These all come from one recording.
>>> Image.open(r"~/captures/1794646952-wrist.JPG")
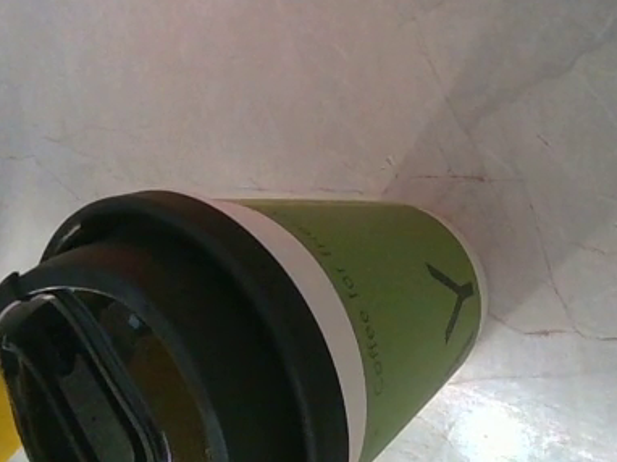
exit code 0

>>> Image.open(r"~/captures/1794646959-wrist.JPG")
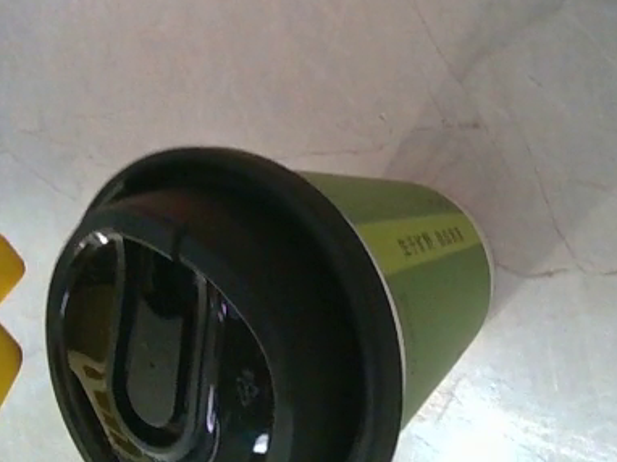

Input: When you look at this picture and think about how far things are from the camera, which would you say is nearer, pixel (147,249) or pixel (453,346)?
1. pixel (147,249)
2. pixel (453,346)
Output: 1
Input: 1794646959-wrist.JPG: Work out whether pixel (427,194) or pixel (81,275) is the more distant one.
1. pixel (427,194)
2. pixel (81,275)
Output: 1
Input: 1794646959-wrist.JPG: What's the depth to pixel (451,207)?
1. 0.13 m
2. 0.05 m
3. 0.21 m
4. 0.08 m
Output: 3
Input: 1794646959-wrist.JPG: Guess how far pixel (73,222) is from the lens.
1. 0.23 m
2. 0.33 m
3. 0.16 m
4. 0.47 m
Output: 2
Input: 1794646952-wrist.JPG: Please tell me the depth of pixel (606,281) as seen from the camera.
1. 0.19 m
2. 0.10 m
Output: 1
